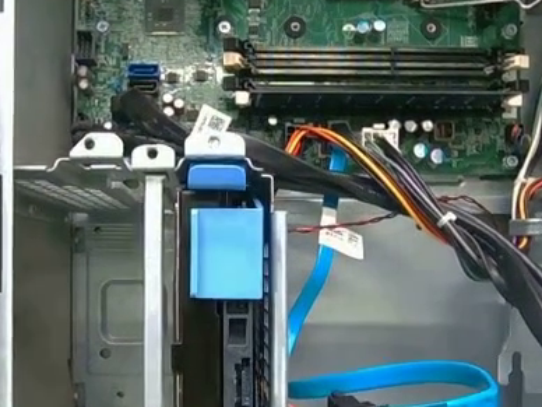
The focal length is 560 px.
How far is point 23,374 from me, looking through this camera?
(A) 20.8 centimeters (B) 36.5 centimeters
A
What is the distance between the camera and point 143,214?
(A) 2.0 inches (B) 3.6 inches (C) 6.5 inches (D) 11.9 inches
D
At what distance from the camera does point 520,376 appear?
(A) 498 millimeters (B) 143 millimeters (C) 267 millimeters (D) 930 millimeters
C
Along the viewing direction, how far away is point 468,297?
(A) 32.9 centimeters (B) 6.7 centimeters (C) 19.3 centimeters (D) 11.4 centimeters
A
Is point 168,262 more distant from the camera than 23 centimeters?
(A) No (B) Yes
A
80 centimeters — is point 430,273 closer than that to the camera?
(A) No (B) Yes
B
